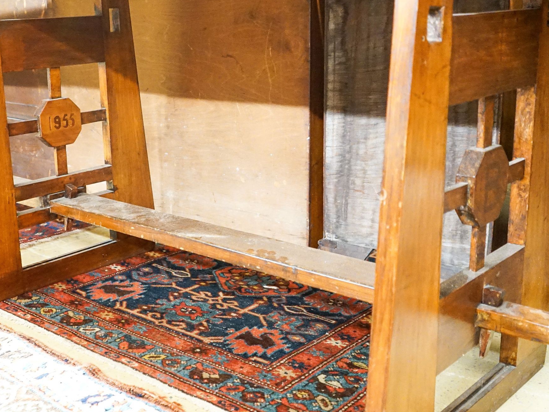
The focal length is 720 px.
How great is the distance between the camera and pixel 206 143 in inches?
94.3

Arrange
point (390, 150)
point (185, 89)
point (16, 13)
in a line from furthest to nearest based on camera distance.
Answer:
point (16, 13) > point (185, 89) > point (390, 150)

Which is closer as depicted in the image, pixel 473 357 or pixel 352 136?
pixel 473 357

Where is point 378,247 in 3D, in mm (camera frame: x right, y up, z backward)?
(158, -64, -1125)

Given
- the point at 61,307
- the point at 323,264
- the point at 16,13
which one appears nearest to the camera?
the point at 323,264

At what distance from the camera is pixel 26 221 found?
6.94ft

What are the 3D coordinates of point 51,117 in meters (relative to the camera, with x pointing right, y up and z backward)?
(-0.66, 0.26, -2.08)

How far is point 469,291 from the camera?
53.7 inches

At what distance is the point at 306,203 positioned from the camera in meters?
2.17

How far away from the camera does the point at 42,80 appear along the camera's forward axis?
2.95 m

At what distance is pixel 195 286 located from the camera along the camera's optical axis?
2108 millimetres

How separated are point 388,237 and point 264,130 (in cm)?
115

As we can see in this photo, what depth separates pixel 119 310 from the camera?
1.94 meters

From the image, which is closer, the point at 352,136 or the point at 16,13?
the point at 352,136

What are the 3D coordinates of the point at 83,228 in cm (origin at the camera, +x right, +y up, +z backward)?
(-72, -9, -265)

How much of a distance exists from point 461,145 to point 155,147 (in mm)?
1107

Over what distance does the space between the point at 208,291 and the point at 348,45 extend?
2.63 ft

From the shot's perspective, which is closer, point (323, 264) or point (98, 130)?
point (323, 264)

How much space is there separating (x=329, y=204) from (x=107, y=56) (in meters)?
0.82

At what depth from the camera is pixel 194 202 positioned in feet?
8.15

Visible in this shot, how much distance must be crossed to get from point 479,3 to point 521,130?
1.56 feet

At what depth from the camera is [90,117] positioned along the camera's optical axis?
7.16 feet

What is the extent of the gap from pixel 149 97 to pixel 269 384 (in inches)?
51.7
